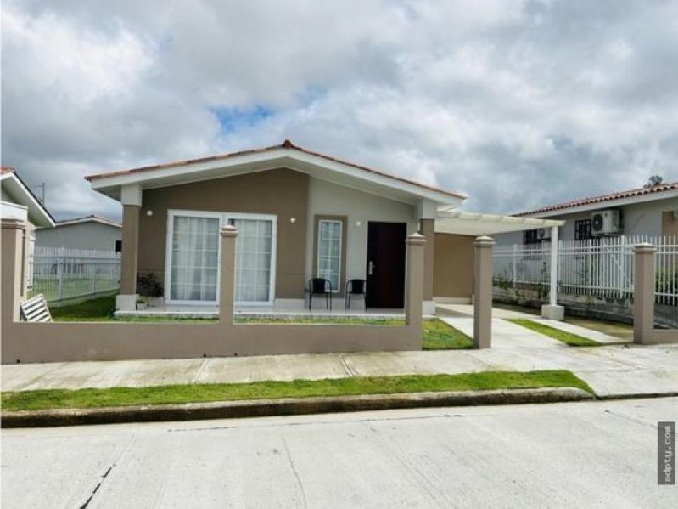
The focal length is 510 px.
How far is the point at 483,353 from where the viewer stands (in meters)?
8.38

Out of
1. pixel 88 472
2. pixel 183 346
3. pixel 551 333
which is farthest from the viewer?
pixel 551 333

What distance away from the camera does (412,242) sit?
8.61 metres

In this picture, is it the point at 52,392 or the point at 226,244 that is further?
the point at 226,244

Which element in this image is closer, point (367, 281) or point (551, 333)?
point (551, 333)

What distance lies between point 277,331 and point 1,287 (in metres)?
4.07

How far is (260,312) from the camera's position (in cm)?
1099

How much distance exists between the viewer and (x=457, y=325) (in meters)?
10.8

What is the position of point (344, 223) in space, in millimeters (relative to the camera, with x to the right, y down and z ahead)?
(122, -750, 12265)

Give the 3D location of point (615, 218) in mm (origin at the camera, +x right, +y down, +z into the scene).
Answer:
(8221, -1060, 15274)

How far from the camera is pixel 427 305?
1169cm

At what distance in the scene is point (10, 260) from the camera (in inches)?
296

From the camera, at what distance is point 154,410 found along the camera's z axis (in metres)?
5.46

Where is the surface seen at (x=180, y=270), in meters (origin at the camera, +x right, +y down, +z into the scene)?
(-3.61, 0.37, 11.71)

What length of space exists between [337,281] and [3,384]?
7228 mm

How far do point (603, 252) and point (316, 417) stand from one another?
9.50 meters

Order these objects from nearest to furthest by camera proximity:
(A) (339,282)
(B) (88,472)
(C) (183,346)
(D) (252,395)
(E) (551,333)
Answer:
(B) (88,472)
(D) (252,395)
(C) (183,346)
(E) (551,333)
(A) (339,282)

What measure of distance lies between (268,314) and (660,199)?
35.9ft

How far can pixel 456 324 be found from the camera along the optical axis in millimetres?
10959

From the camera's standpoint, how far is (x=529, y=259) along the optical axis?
52.4ft

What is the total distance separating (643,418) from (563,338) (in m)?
4.45

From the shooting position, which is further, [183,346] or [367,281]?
[367,281]

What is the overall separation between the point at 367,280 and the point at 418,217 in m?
1.95
